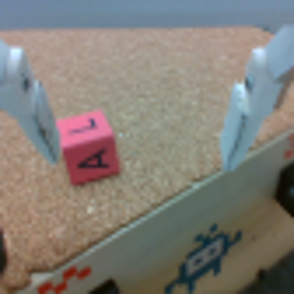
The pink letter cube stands 36 mm high.
